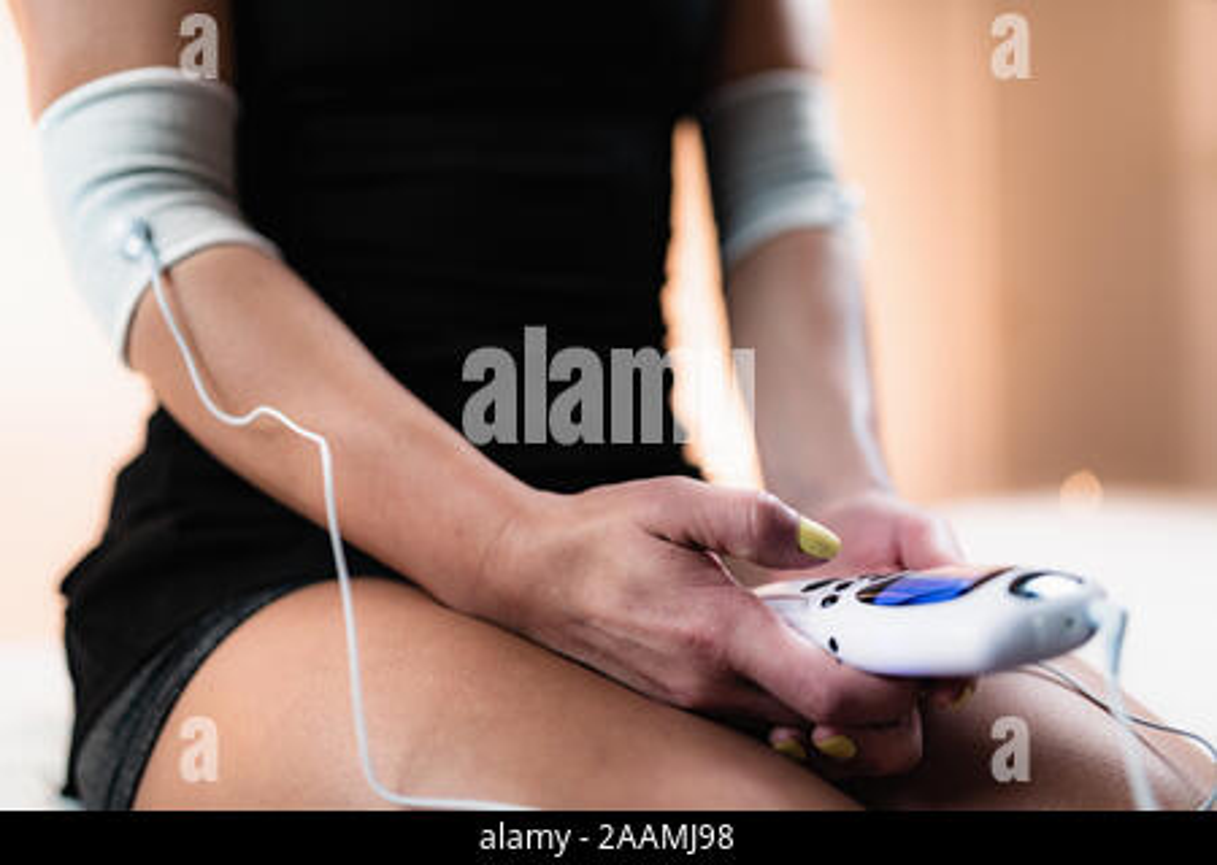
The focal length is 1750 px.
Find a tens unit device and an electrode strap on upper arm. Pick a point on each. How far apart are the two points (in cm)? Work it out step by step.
Tens unit device: at (942, 617), depth ≈ 66.2 cm
Electrode strap on upper arm: at (139, 179), depth ≈ 83.3 cm
Offset across the image ≈ 39.8 cm
Depth offset = 83.3 − 66.2 = 17.1 cm
Total distance = √(offset across the image² + depth offset²) = √(39.8² + 17.1²) = 43.3 cm
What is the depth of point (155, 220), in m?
0.827
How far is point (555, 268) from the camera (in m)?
0.933
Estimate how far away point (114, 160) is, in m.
0.832
